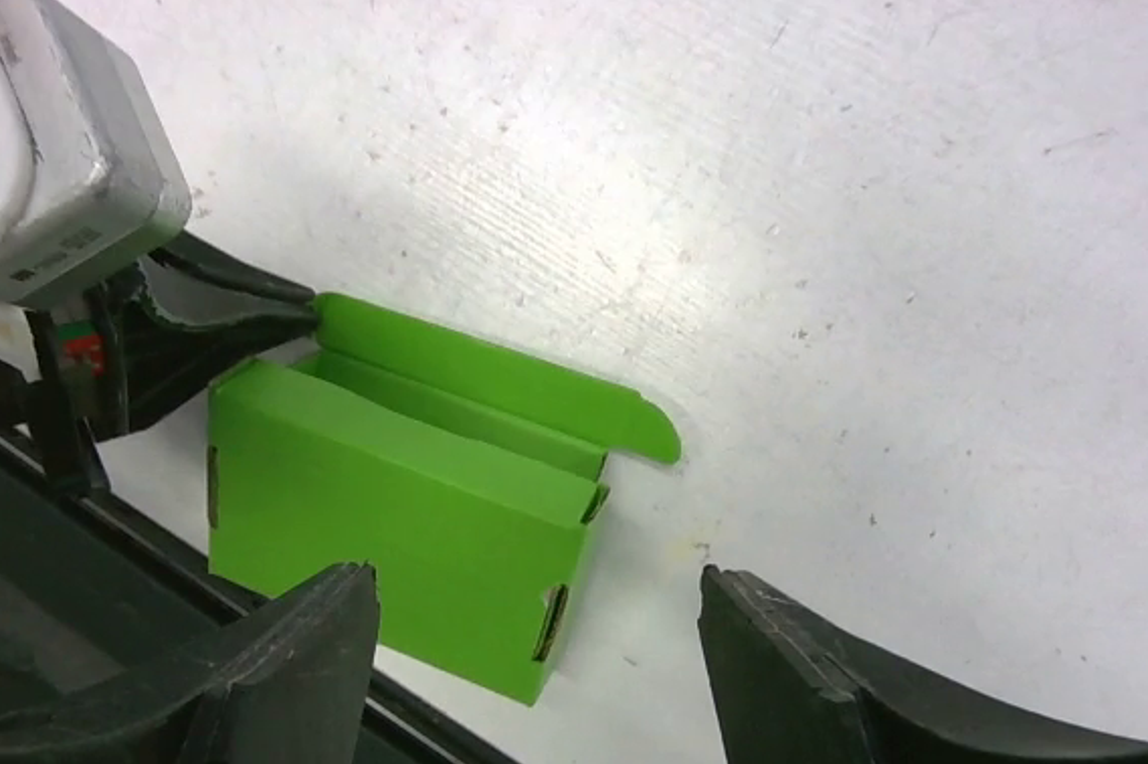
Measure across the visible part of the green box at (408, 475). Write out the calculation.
Actual size ≈ 12.7 cm
Endpoints: (213, 393), (586, 550)
Size in pixels = √((586 - 213)² + (550 - 393)²) = 405 px
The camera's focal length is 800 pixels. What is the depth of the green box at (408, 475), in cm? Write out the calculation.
Depth = focal length × actual size / size in pixels = 800 × 12.7 / 405 = 25.1 cm
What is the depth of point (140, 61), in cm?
30.7
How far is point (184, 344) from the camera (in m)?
0.248
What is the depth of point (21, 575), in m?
0.317
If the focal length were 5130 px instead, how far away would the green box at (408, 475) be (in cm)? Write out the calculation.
Depth = focal length × actual size / size in pixels = 5130 × 12.7 / 405 = 160.9 cm
